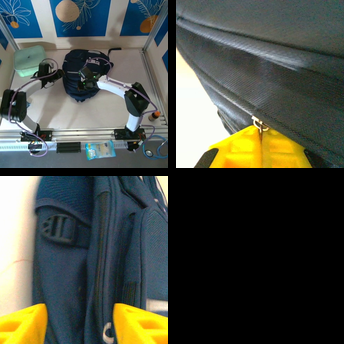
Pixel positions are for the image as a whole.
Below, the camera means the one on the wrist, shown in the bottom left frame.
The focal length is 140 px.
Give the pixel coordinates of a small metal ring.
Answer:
(107, 333)

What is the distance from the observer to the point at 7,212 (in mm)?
157

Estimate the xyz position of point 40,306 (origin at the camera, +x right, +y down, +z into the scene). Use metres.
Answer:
(-0.027, 0.029, 0.084)

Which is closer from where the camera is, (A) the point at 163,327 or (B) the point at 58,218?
(A) the point at 163,327

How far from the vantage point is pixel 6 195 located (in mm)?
157

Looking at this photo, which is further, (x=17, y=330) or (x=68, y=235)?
(x=68, y=235)

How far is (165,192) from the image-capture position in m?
0.534

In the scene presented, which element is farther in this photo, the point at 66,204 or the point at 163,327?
the point at 66,204

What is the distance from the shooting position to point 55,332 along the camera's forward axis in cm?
13.7

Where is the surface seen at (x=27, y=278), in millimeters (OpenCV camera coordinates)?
(-70, 23, 168)

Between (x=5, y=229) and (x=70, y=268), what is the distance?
0.088 metres

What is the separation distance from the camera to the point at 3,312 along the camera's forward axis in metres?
0.146

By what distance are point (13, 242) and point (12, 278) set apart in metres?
0.042

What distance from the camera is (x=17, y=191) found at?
6.56 inches

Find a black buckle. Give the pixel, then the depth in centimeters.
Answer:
(57, 230), 16.1 centimeters

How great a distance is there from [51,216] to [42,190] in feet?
0.124

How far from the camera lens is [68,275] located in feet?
0.526

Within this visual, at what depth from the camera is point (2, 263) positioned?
15.0cm

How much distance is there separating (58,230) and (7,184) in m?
0.083
